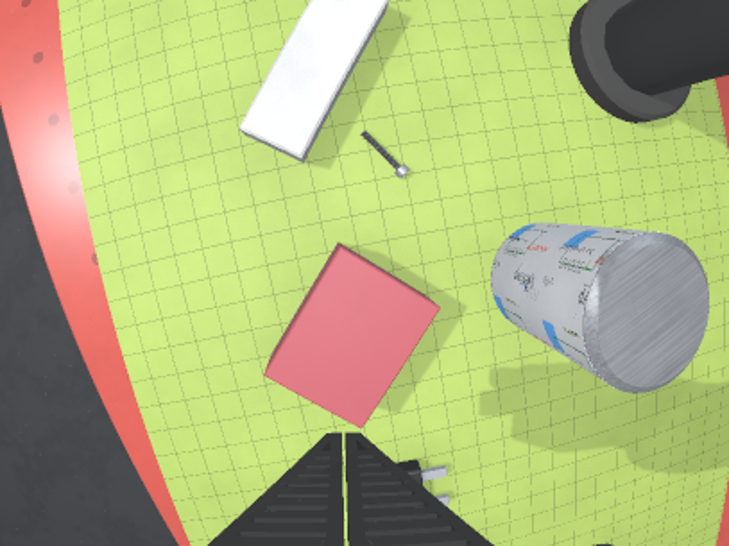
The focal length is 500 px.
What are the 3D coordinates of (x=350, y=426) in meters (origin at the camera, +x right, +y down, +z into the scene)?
(-0.008, 0.094, 0.299)

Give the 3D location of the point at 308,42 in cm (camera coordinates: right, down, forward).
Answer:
(-2.8, -12.1, 24.5)

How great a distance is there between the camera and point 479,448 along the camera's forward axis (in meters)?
0.307

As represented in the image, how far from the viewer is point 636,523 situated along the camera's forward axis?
328mm

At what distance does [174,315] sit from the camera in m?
0.282

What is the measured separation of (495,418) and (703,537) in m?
0.268

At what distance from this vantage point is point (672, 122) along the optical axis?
292 millimetres

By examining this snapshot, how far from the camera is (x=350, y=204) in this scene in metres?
0.283

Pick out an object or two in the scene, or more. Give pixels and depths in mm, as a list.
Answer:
- block [314, 65]: 246 mm
- bolt [385, 154]: 276 mm
- box [350, 337]: 249 mm
- can [606, 299]: 173 mm

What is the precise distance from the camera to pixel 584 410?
0.310 metres

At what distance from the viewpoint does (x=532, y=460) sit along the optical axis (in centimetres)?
31.2

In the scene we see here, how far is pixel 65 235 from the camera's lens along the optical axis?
0.895 feet
